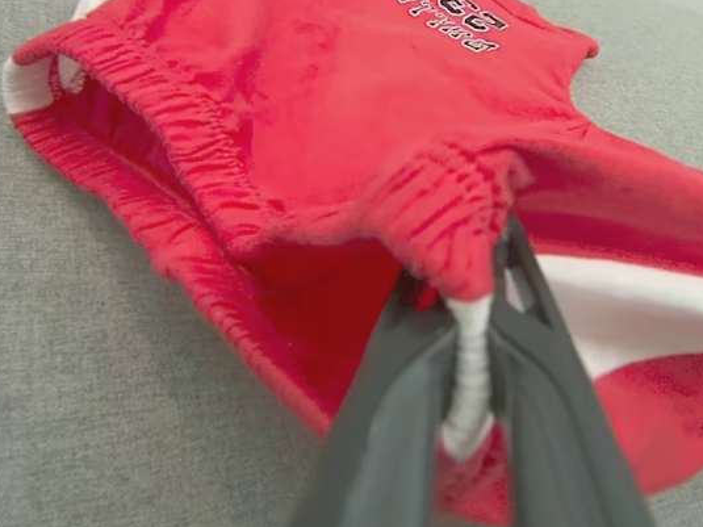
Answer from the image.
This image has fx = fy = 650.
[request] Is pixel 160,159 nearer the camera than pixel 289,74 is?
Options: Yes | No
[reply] Yes
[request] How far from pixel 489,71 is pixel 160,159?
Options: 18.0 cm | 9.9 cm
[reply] 18.0 cm
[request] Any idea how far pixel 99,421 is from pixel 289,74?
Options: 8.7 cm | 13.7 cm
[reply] 13.7 cm
